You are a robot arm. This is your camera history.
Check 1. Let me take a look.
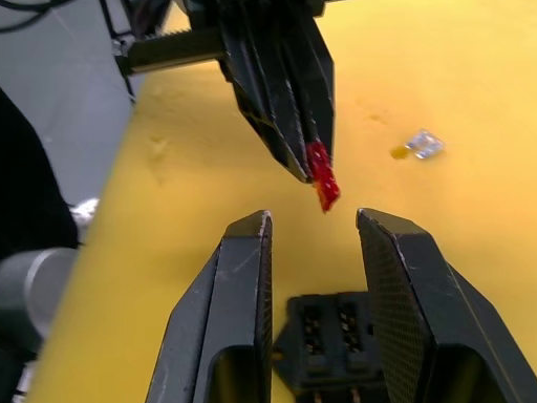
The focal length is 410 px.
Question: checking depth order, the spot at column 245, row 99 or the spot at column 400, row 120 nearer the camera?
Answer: The spot at column 245, row 99.

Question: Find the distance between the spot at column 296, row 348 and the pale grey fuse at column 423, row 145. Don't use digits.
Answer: Sixteen centimetres.

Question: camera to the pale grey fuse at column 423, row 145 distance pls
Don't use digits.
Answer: Twenty-six centimetres.

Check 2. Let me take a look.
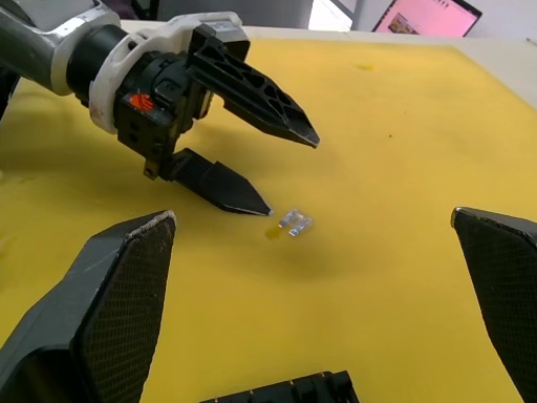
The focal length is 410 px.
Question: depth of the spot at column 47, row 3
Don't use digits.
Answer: Twenty-three centimetres.

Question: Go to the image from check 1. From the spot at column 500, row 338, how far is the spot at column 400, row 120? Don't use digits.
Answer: Twenty-three centimetres.

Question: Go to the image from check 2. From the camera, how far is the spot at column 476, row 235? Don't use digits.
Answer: Nine centimetres.

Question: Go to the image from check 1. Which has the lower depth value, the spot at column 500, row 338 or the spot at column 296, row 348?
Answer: The spot at column 500, row 338.

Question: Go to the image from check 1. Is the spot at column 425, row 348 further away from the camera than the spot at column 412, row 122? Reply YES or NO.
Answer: NO.

